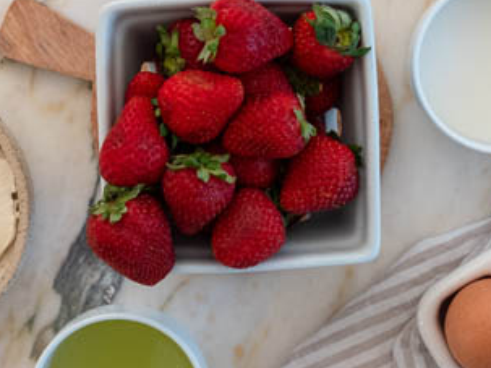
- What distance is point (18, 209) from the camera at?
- 64.9 centimeters
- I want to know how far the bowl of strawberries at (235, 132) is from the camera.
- 57.6 centimeters
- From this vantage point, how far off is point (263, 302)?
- 68.4 centimeters
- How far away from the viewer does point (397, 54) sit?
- 68.6 centimeters
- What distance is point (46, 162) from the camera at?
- 68.0 centimeters
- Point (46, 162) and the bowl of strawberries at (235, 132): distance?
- 14.3 centimeters
